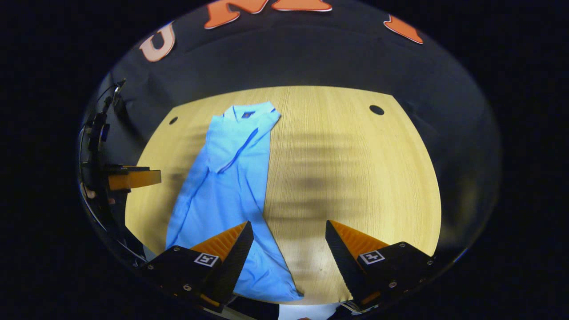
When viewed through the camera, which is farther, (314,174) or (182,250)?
(314,174)

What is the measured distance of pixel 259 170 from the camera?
0.306 metres

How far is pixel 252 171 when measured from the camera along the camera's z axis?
30.5 cm

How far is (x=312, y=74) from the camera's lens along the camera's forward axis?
41.7 centimetres

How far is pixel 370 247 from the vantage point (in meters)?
0.076

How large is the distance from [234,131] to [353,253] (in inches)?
15.83

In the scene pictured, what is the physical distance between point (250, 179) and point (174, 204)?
240 mm

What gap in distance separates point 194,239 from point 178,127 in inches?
19.90

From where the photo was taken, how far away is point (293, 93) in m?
0.466

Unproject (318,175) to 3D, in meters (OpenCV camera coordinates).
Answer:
(0.067, 0.028, 0.286)

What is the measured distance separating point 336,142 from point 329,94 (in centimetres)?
25.1

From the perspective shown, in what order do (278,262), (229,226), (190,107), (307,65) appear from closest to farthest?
1. (278,262)
2. (229,226)
3. (307,65)
4. (190,107)

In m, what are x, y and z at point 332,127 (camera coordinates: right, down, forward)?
(0.125, -0.110, 0.355)

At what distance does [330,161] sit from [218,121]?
1.231 feet

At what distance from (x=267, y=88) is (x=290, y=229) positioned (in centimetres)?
56.2

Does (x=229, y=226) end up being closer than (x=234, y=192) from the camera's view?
Yes

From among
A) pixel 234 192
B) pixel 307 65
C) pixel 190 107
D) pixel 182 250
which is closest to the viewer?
pixel 182 250

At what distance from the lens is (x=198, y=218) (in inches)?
9.69

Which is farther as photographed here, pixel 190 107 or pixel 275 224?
pixel 190 107

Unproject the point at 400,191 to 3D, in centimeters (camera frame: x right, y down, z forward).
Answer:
(25.8, 7.1, 23.8)

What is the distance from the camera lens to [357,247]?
0.263 ft

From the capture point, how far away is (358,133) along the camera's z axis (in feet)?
1.104

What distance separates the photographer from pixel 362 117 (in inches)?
14.49
